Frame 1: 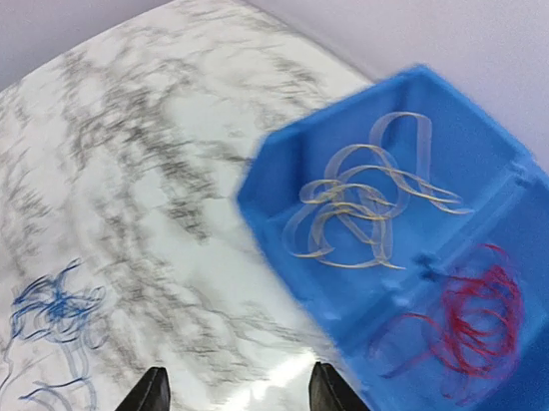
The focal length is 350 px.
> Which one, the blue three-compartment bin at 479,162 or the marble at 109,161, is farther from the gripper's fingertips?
The marble.
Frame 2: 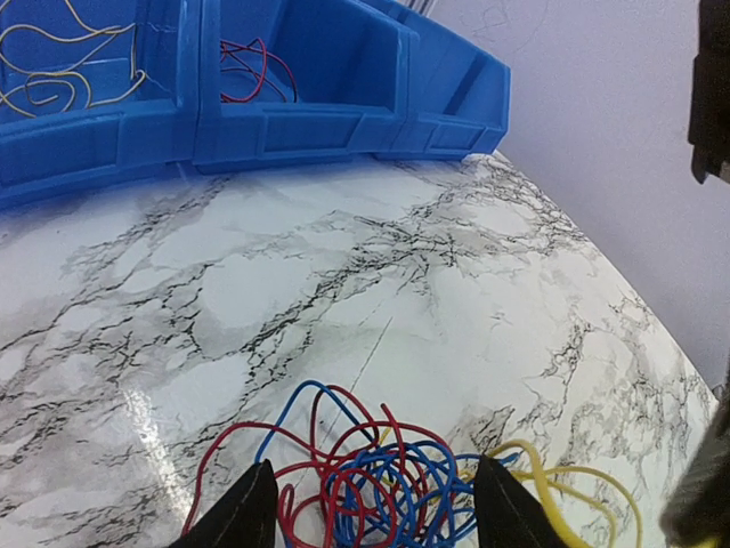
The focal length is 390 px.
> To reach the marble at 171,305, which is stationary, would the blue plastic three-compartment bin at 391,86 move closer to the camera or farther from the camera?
Closer.
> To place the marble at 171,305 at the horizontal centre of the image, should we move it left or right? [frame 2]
Right.
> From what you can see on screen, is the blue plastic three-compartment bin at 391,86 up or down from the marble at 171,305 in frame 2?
Up.
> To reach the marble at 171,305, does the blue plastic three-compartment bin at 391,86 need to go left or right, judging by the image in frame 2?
Left.
